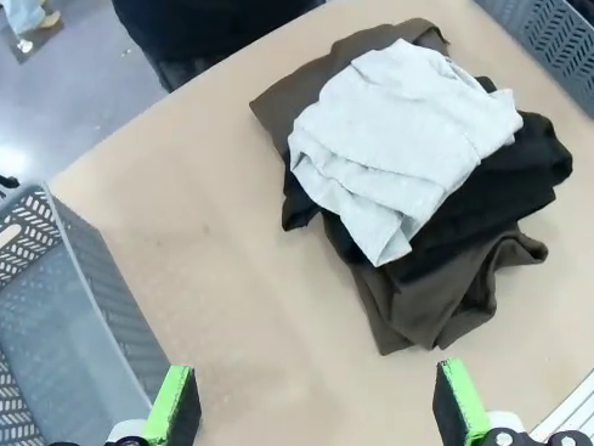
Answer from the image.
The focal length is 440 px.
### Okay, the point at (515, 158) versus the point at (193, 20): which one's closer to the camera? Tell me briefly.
Looks like the point at (515, 158).

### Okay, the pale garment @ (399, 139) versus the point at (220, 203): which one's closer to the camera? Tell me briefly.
Looks like the pale garment @ (399, 139).

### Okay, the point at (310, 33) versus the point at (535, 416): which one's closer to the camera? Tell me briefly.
Looks like the point at (535, 416).

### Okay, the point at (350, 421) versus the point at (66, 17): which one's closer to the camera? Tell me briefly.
Looks like the point at (350, 421).

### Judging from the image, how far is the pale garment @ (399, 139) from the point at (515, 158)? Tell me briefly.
Around 4.2 inches.

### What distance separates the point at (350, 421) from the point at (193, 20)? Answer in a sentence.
It comes to 23.1 inches.

